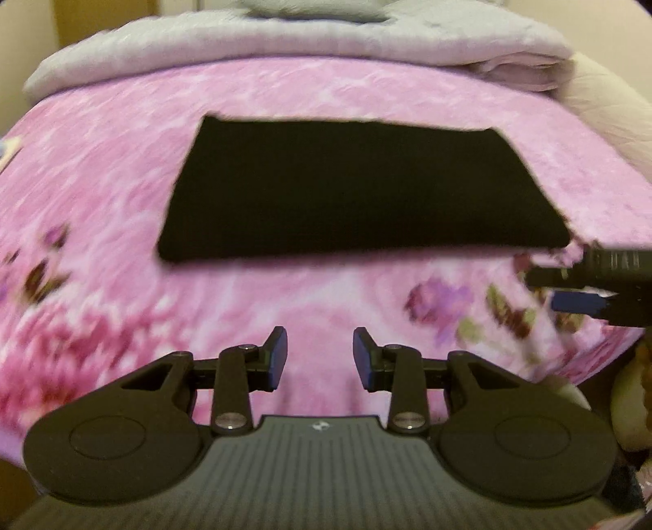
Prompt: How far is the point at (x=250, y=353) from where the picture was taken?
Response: Approximately 9.6 centimeters.

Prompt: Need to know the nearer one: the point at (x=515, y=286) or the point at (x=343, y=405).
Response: The point at (x=343, y=405).

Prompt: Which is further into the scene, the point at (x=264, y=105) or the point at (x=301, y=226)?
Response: The point at (x=264, y=105).

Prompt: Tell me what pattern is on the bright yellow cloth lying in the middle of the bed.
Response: That cloth is plain black, not yellow.

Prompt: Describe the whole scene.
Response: A black piece of fabric lies flat on a bed covered in pink floral bedding, with a pale quilt and a pillow toward the back. A dark gripper with two jaws reaches in from the bottom of the view, and part of another dark gripper shows at the right edge.

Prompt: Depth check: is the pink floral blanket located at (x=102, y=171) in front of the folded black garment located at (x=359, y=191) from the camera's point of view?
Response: No.

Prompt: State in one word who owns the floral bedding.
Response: Unknown

